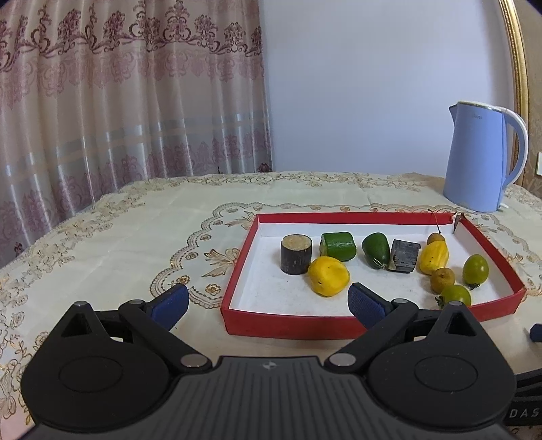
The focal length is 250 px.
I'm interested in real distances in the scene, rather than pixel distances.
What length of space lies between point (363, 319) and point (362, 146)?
4.066 ft

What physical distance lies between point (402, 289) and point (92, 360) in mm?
276

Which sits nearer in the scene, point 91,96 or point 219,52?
point 91,96

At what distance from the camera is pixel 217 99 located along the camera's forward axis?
1124 millimetres

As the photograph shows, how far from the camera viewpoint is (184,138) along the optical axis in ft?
3.186

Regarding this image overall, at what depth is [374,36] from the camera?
0.908 meters

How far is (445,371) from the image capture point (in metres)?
0.046

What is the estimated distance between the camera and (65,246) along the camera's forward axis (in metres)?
0.368

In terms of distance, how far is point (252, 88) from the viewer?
1.245m

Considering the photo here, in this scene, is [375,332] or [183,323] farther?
[183,323]

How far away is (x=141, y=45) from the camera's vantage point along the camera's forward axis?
2.209 ft

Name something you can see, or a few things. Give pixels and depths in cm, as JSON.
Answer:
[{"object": "light blue kettle", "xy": [480, 156], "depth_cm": 37.8}, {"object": "red tray", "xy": [287, 327], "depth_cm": 19.2}, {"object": "dark cut cylinder", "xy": [296, 254], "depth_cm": 26.8}, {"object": "long yellow fruit", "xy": [433, 257], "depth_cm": 25.3}]

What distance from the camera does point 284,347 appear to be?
0.195 meters

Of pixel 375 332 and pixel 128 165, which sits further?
pixel 128 165

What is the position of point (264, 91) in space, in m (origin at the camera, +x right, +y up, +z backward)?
(-0.026, 0.740, -1.269)

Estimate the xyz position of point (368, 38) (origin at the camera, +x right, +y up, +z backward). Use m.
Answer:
(0.486, 0.917, -0.926)

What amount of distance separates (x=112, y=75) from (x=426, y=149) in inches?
56.08

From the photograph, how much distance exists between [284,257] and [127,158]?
2.724 feet
